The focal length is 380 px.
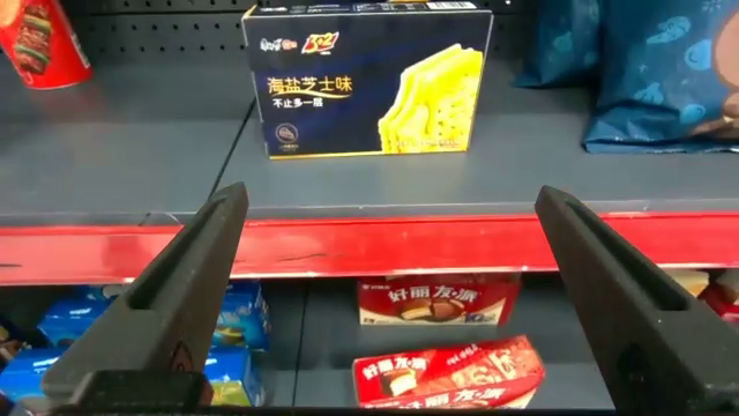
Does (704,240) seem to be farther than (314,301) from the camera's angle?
No

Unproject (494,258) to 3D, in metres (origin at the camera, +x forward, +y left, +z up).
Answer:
(0.273, -0.092, -0.037)

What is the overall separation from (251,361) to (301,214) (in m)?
0.338

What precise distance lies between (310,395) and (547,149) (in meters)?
0.487

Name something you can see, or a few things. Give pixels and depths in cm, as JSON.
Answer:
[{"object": "dark blue cracker box", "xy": [364, 78], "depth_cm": 27.4}, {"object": "red shelf lip", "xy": [382, 245], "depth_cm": 26.7}]

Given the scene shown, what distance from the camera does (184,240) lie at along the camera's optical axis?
3.62 inches

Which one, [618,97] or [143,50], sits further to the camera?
[143,50]

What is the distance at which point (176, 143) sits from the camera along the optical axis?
0.335 meters

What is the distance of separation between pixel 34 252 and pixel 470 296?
0.545 meters

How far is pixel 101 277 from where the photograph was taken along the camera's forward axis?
0.271 m

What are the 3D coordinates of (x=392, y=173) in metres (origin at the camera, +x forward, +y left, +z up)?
(0.294, -0.019, 0.026)

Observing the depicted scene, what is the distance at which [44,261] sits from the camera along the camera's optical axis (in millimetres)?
268

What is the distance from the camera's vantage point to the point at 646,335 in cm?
7.3

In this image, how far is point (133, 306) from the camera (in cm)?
7.5

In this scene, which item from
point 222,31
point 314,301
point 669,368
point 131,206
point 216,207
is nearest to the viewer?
point 669,368

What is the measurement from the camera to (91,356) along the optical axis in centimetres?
6.4

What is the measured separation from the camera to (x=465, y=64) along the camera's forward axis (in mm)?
272

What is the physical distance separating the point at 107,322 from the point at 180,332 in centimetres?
1.3
